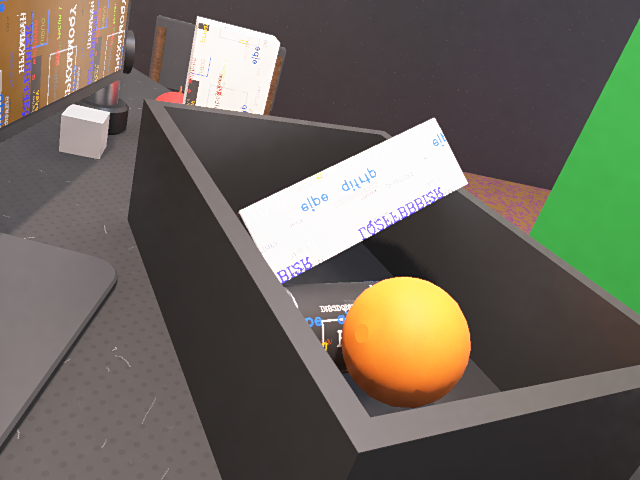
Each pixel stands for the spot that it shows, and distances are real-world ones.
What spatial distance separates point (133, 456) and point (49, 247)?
20.6cm

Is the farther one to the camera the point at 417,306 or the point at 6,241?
the point at 6,241

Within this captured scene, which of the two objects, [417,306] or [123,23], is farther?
[123,23]

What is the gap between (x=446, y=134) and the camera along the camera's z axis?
13.543 feet

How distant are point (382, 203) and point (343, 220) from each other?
0.033 m

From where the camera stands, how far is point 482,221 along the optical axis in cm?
46.9

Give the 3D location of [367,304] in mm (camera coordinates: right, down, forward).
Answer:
(28, 38, 329)

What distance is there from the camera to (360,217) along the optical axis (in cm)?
39.3

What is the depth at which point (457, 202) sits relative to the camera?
494mm

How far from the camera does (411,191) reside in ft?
1.335

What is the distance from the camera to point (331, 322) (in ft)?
1.203

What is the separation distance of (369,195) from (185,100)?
1.141 feet

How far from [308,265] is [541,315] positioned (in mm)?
185

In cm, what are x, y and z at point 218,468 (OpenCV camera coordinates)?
(-5.8, 13.1, 31.5)

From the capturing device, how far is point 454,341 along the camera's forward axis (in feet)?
1.030

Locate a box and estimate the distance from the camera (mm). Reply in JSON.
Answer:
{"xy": [352, 200], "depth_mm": 392}

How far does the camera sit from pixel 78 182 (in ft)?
1.856

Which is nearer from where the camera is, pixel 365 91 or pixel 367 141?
pixel 367 141
